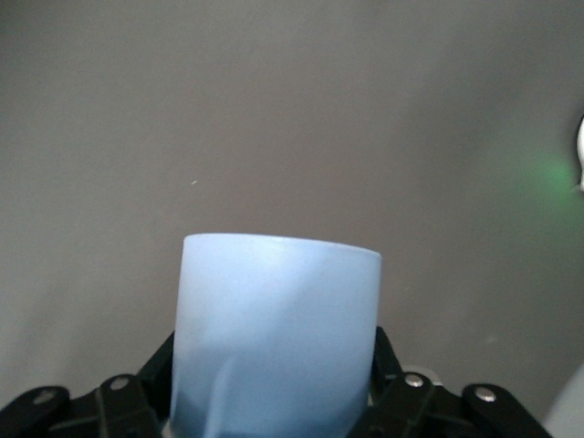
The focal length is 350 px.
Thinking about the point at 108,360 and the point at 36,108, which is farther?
the point at 108,360

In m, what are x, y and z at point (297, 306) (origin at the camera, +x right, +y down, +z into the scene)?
(0.001, 0.026, 0.106)

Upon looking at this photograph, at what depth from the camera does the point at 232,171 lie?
49.0 cm

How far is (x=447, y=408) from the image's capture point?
103 millimetres

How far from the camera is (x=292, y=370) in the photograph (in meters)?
0.11

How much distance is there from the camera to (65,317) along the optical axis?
515mm

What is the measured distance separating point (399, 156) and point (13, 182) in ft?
1.75

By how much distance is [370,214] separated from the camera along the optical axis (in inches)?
20.25

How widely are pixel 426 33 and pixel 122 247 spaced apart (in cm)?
51.4

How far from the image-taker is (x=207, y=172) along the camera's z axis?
1.602 feet

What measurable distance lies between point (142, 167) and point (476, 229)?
0.49 meters

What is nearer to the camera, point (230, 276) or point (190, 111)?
point (230, 276)

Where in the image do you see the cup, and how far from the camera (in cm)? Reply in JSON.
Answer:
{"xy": [278, 302], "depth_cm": 10.6}

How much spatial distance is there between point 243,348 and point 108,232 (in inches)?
18.10

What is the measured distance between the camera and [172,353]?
0.13 meters

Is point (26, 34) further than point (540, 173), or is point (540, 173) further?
point (540, 173)

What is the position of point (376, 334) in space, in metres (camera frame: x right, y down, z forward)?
(0.033, 0.046, 0.142)

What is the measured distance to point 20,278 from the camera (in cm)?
50.0
